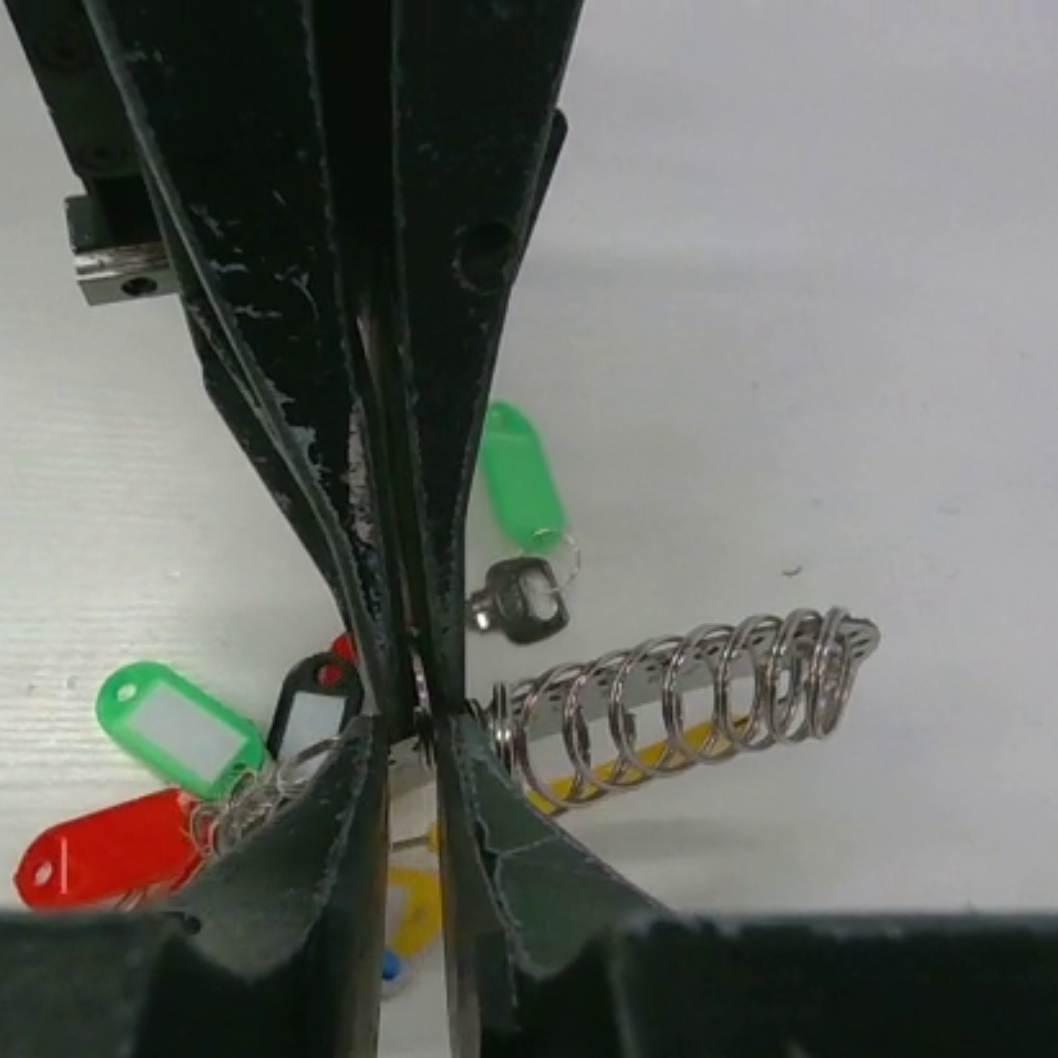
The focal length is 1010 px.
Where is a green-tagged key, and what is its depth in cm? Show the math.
Position in the image: (155, 712)
Edge pixels: (105, 680), (243, 774)
Apparent size = √((243 − 105)² + (774 − 680)²) = 167 px
Real size ≈ 4.3 cm
Depth = focal length × real size ÷ apparent size = 1010 × 4.3 ÷ 167 = 26.0 cm
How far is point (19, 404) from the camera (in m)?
0.282
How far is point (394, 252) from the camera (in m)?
0.121
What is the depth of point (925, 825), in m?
0.269
